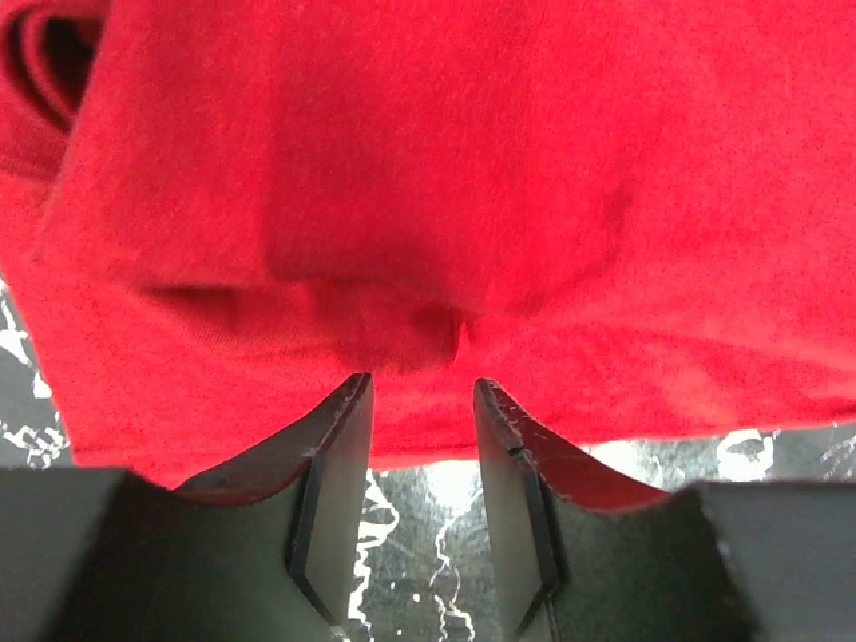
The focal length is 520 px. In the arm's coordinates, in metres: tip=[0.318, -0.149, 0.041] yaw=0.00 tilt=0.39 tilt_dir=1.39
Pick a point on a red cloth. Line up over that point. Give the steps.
Red cloth: at (583, 203)
Spot straight below the gripper: (421, 371)
Error right in the picture: about 0.034 m
Error up in the picture: about 0.058 m
Picture right, in the arm's axes = (cos(yaw), sin(yaw)) = (cos(0.00), sin(0.00)) = (1.000, 0.000)
Picture up, in the arm's axes = (-sin(yaw), cos(yaw)) = (0.000, 1.000)
Move = error right * picture right + error up * picture up = 0.034 * (1.000, 0.000) + 0.058 * (0.000, 1.000) = (0.034, 0.058) m
Target = tip + move = (0.318, -0.149) + (0.034, 0.058) = (0.352, -0.091) m
Distance to move = sqrt(0.034^2 + 0.058^2) = 0.067 m
Lined up before moving (within 0.02 m)? 0.067 >= 0.02, so no
